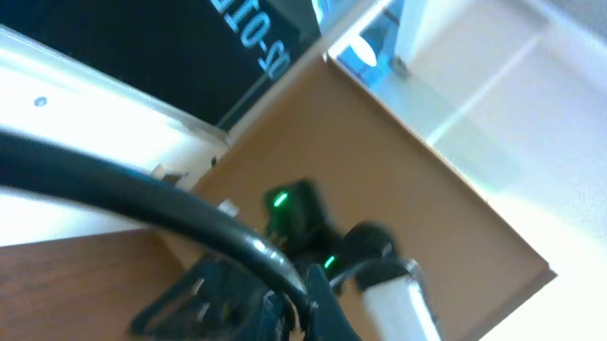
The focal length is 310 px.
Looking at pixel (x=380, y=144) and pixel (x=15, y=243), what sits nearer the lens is pixel (x=15, y=243).
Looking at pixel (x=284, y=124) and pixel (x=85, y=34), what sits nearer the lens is pixel (x=85, y=34).
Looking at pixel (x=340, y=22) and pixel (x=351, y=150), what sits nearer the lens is pixel (x=351, y=150).
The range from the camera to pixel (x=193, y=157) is 90.1 cm.
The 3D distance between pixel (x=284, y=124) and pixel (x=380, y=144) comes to 28.8 cm.
